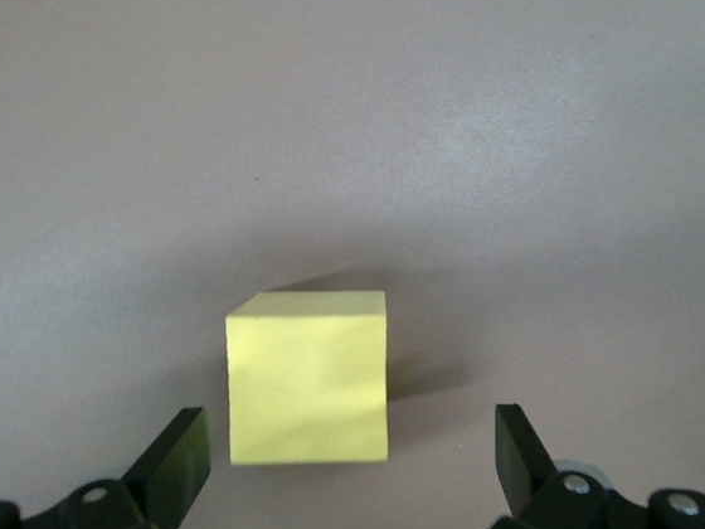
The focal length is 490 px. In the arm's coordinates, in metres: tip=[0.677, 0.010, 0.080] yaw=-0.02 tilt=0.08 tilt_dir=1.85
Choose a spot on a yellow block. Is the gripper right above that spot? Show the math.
Yellow block: at (311, 375)
Where the gripper would land: (359, 386)
Offset right in the picture ≈ -0.019 m
Offset up in the picture ≈ 0.004 m
Picture right, in the arm's axes = (cos(yaw), sin(yaw)) = (cos(-0.02), sin(-0.02)) = (1.000, -0.020)
Picture up, in the arm's axes = (-sin(yaw), cos(yaw)) = (0.020, 1.000)
Move = offset right · picture right + offset up · picture up = -0.019 · (1.000, -0.020) + 0.004 · (0.020, 1.000) = (-0.019, 0.004) m
New position = tip + move = (0.677, 0.010) + (-0.019, 0.004) = (0.658, 0.014) m
Distance to move = √((-0.019)² + 0.004²) = 0.019 m
Lined up (within 0.02 m)? 0.019 < 0.02, so yes
